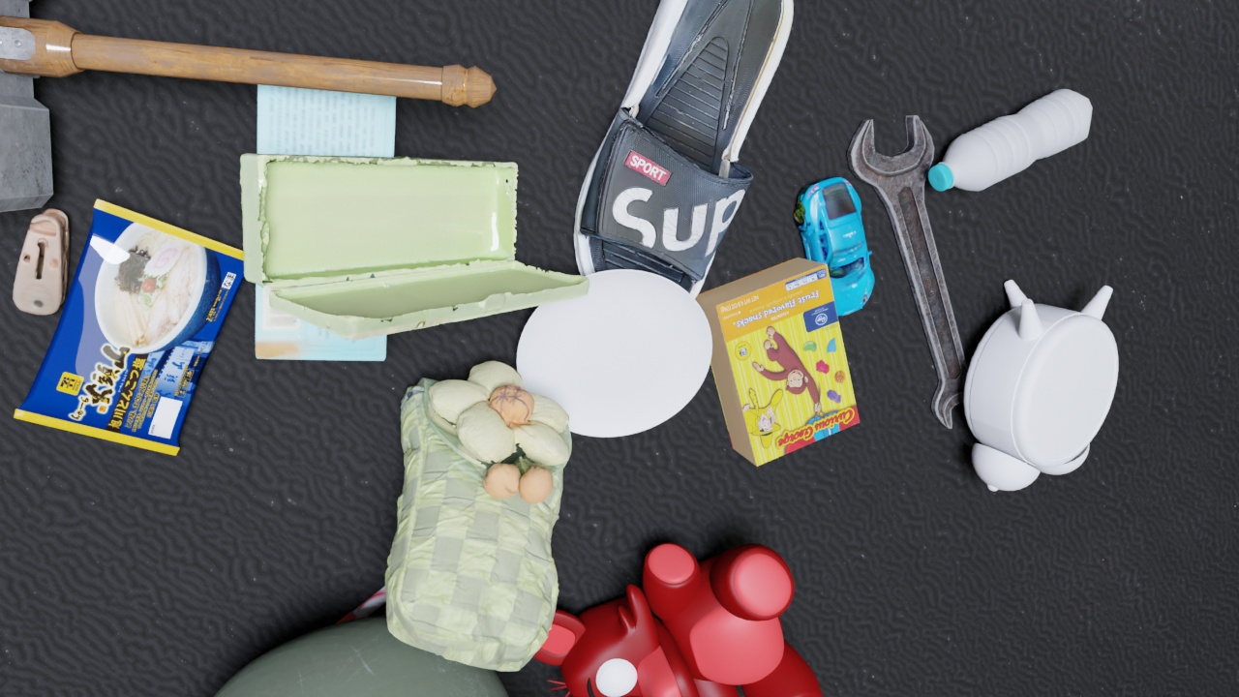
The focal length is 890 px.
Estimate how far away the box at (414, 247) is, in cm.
49.3
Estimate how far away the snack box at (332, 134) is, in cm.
52.8
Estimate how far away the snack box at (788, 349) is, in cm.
65.4
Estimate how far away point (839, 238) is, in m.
0.639
